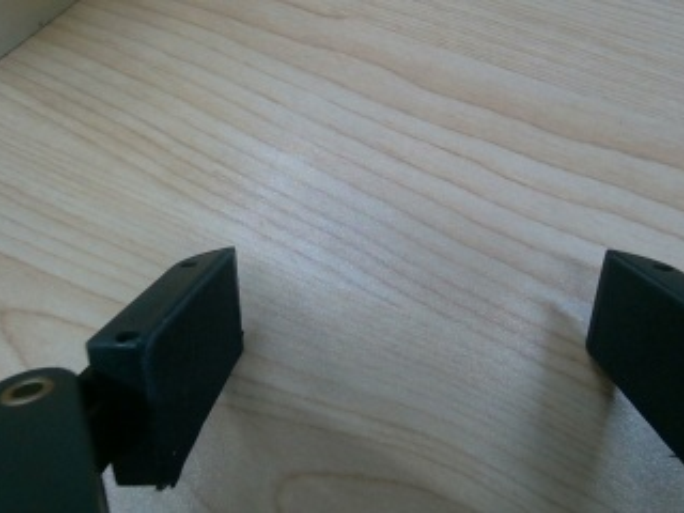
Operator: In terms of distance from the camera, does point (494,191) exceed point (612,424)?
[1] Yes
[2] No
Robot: [1] Yes
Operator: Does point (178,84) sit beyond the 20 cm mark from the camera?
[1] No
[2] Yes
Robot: [1] No
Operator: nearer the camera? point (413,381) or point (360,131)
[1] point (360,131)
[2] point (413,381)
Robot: [2] point (413,381)
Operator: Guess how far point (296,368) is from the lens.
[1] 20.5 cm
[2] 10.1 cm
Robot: [2] 10.1 cm
